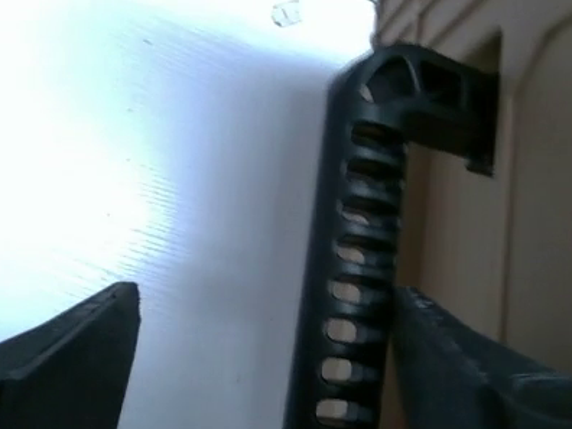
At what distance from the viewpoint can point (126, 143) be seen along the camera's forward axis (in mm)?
429

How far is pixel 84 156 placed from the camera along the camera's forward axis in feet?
1.37

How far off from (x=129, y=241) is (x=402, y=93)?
1.007 ft

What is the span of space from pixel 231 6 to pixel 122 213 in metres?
0.20

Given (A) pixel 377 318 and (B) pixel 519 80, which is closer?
(A) pixel 377 318

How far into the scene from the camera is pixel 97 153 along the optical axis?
1.383 feet

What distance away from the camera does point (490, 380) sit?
0.08 m

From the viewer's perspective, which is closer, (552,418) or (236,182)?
(552,418)

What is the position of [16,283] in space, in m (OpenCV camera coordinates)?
(-0.187, 0.048, 0.388)

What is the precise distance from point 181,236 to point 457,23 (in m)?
0.28

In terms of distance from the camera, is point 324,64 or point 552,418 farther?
point 324,64

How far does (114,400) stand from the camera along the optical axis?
0.427 ft

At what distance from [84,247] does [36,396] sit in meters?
0.33

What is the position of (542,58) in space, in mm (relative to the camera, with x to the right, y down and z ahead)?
(71, -43, 158)

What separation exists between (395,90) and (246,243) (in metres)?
0.30

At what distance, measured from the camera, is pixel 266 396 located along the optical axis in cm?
43.1

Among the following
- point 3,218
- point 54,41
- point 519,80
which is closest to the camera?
point 519,80

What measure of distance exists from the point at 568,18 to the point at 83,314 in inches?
5.58

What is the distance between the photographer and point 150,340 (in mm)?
411

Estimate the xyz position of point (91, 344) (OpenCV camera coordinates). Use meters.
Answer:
(-0.040, 0.027, 0.115)

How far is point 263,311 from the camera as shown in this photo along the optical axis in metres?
0.44

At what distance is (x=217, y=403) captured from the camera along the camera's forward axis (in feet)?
1.38

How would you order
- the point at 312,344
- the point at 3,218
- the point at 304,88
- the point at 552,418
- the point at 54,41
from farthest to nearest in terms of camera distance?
the point at 304,88 → the point at 54,41 → the point at 3,218 → the point at 312,344 → the point at 552,418
